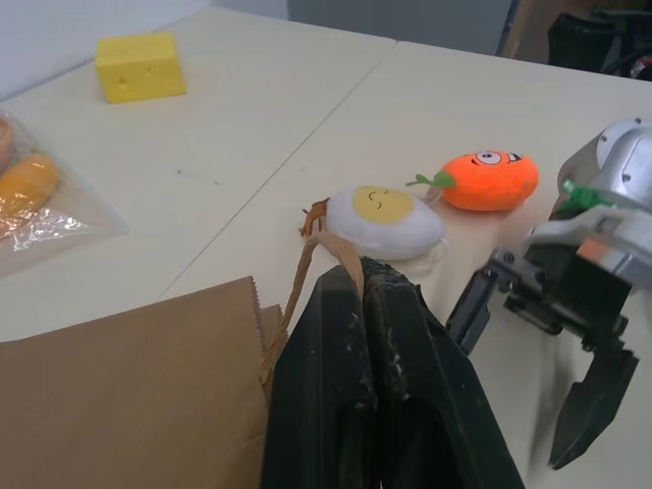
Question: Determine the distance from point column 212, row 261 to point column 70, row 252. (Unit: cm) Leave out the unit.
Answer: 12.7

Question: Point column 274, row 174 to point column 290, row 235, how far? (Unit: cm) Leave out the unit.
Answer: 10.0

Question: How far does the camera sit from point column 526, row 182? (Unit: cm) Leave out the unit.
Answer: 34.0

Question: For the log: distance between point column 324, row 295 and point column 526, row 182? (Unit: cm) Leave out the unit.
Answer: 32.4

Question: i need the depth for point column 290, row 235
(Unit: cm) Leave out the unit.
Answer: 35.9

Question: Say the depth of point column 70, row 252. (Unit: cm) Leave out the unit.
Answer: 34.9

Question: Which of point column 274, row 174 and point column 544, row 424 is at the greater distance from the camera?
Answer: point column 274, row 174

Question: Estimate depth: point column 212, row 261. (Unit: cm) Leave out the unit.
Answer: 34.1

